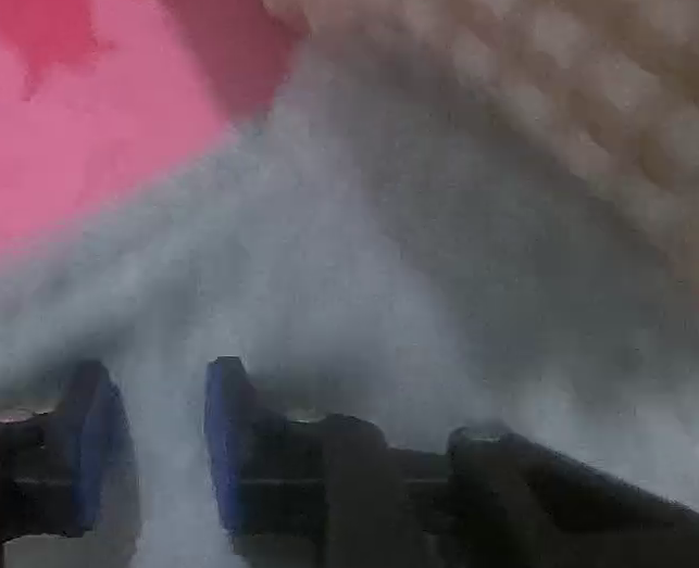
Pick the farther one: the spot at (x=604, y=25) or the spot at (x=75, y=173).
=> The spot at (x=75, y=173).
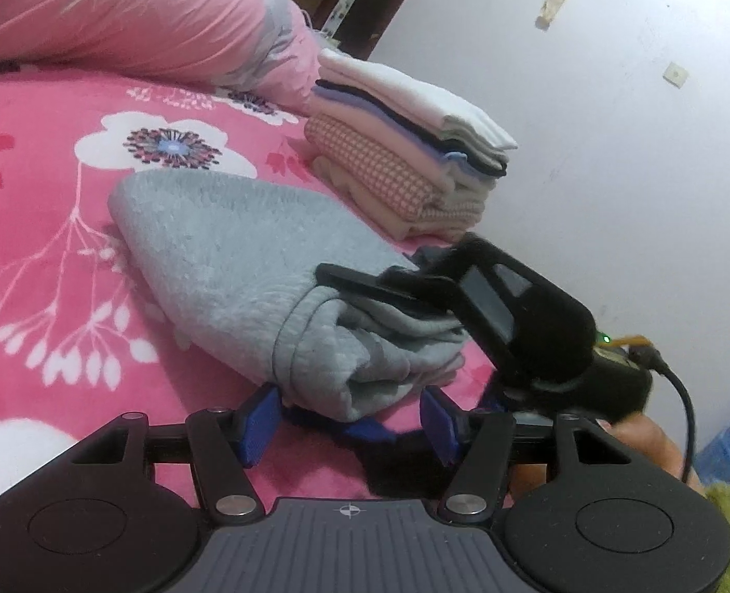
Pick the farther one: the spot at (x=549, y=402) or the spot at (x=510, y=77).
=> The spot at (x=510, y=77).
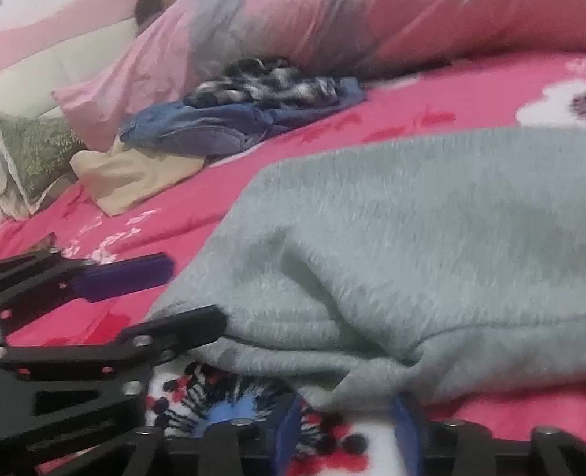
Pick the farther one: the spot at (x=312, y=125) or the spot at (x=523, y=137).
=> The spot at (x=312, y=125).
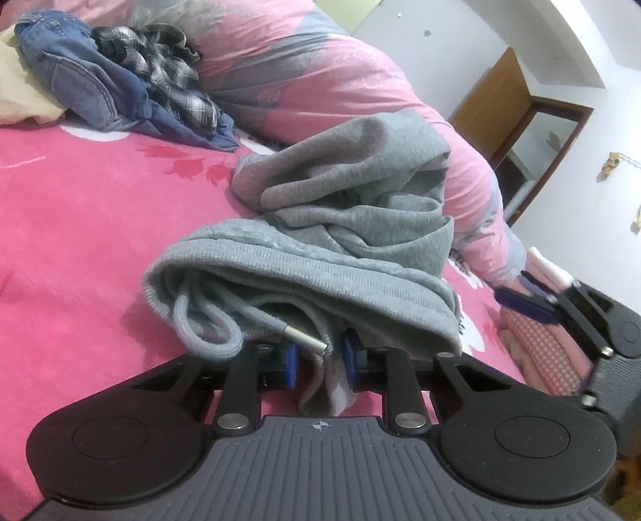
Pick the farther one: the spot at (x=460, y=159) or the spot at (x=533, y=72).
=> The spot at (x=533, y=72).
